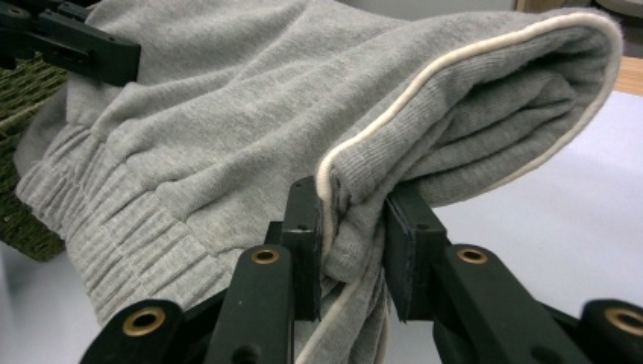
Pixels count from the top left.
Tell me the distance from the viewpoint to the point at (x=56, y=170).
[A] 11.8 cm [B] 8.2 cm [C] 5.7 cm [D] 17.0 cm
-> [D] 17.0 cm
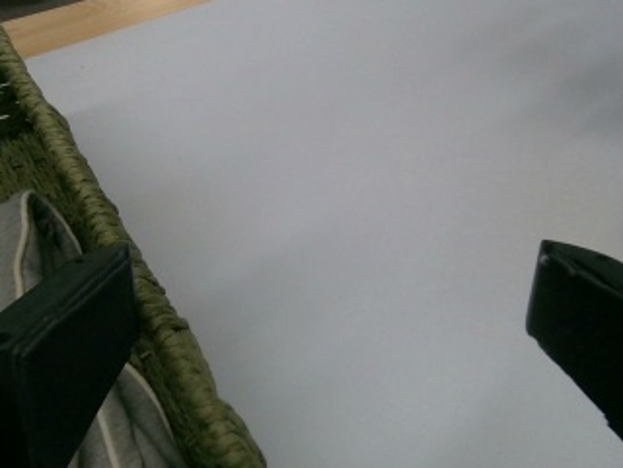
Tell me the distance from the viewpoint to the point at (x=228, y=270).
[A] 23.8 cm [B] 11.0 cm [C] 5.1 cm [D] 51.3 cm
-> [A] 23.8 cm
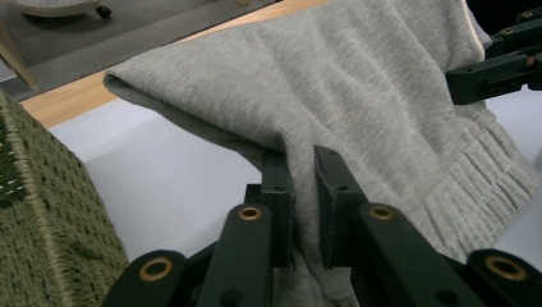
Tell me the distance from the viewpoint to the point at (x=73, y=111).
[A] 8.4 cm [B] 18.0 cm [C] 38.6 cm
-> [C] 38.6 cm
